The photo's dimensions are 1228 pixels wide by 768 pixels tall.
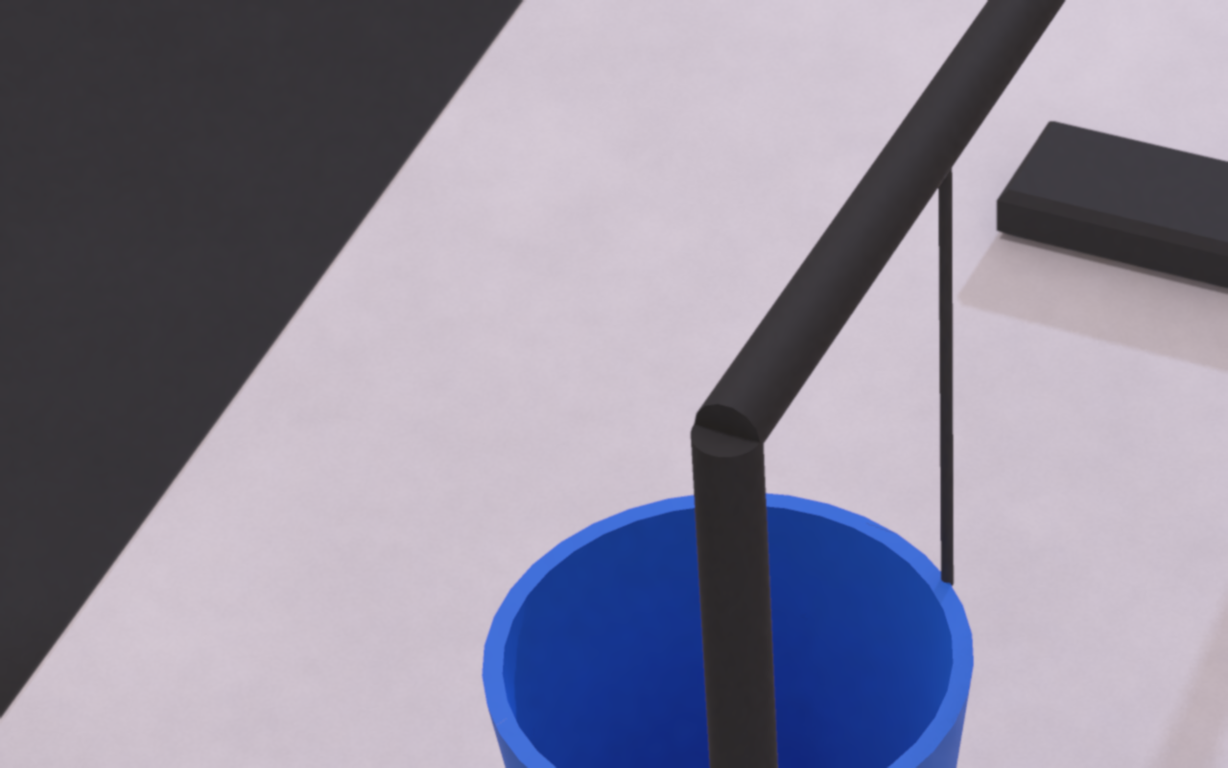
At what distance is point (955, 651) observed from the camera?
0.58 meters

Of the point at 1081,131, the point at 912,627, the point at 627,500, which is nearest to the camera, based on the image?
the point at 912,627

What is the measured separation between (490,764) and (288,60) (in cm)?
143.8

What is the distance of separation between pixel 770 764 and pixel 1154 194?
336 millimetres

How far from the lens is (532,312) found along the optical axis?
83.9cm

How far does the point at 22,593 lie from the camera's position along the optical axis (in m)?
1.84

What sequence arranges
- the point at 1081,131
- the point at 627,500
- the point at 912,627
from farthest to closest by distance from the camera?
the point at 1081,131, the point at 627,500, the point at 912,627

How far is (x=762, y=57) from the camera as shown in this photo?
35.62 inches

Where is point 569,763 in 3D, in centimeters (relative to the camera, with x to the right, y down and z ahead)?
(-0.7, 5.8, 61.9)

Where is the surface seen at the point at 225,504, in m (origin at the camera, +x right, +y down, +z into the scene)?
(-0.077, 0.024, 0.798)

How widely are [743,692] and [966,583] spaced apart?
257mm

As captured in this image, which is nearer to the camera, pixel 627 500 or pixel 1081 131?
pixel 627 500

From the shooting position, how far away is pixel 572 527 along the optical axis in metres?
0.79

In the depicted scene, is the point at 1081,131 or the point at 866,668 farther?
the point at 1081,131

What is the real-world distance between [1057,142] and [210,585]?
0.21m

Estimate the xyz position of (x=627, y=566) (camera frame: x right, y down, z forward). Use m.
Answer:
(0.002, 0.028, 0.613)

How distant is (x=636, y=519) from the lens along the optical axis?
2.001 feet

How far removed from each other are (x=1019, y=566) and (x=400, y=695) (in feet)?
0.40

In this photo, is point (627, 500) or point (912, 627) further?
point (627, 500)

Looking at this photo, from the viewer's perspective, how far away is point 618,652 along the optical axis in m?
0.62

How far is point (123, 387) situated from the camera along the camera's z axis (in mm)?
1946

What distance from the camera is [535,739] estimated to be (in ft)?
1.99

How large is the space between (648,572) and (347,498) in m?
0.19
